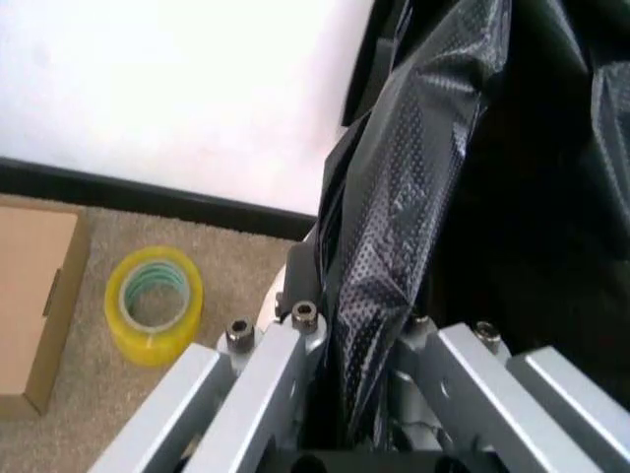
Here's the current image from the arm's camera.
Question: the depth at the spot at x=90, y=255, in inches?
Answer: 17.9

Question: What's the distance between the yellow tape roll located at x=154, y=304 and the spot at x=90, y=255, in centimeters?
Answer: 10.7

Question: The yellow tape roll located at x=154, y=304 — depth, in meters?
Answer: 0.453

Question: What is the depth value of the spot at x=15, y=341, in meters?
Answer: 0.323

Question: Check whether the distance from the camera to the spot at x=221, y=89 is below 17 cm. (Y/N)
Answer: N

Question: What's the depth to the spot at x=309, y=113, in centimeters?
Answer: 44.5

